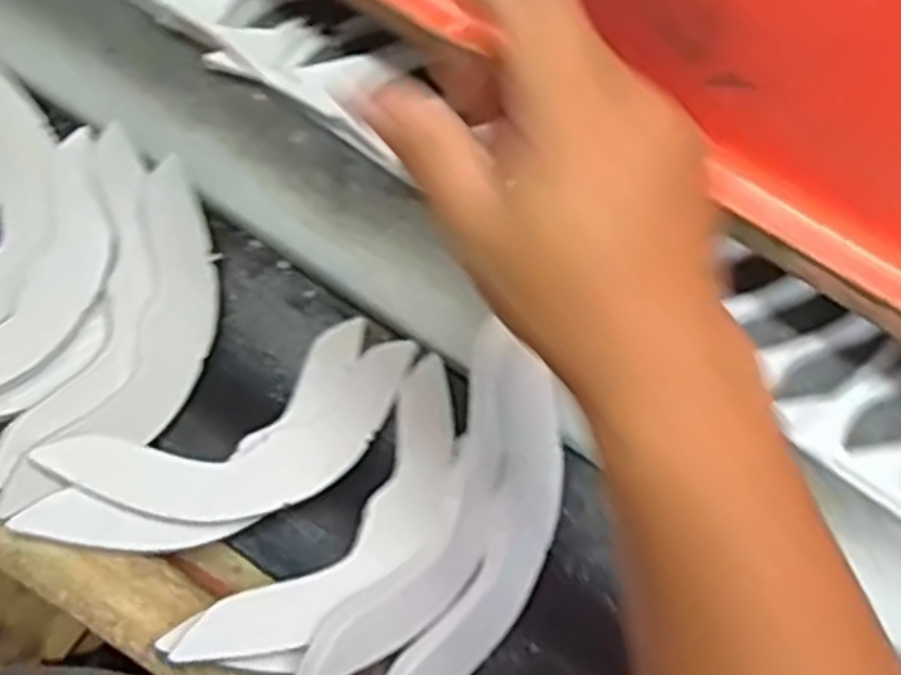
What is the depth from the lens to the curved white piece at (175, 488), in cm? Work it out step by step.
Opposite edges: (5, 522), (418, 352)
True size parallel to the image plane ≈ 22.1 cm
Size in the image = √((418 − 5)² + (522 − 352)²) = 447 px
Focal length ≈ 940 px
Distance from the camera = focal length × true size / size in the image = 940 × 22.1 / 447 = 46.5 cm
